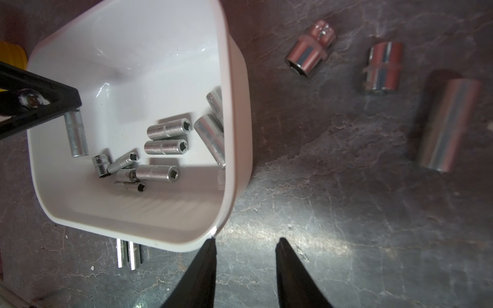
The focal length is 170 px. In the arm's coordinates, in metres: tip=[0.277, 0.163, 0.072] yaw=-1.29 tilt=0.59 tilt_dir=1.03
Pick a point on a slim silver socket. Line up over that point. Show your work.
Slim silver socket: pixel (76, 133)
Spot straight below the gripper: (274, 210)
Gap right in the image ≈ -0.173 m
Gap up in the image ≈ 0.062 m
Image right, in the arm's axes = (cos(yaw), sin(yaw)) = (cos(-1.29), sin(-1.29)) = (0.277, -0.961)
Image up, in the arm's axes = (-sin(yaw), cos(yaw)) = (0.961, 0.277)
Move = gap right * image right + gap up * image up = -0.173 * (0.277, -0.961) + 0.062 * (0.961, 0.277) = (0.012, 0.183) m
Target = tip + move = (0.277, 0.163) + (0.012, 0.183) = (0.289, 0.346) m
Distance to move = sqrt(0.012^2 + 0.183^2) = 0.183 m
Lined up before moving (within 0.02 m)? 0.183 >= 0.02, so no
